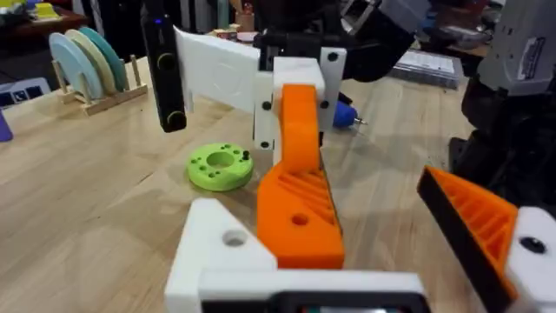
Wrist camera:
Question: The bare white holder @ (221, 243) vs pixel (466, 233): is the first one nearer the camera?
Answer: Yes.

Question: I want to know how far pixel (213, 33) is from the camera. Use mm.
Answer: ~962 mm.

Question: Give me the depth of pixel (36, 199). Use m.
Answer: ~0.377 m.

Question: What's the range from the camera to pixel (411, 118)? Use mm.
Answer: ~624 mm.

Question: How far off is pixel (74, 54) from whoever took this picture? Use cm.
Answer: ~50.0 cm.

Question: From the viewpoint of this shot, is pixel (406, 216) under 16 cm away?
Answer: No.

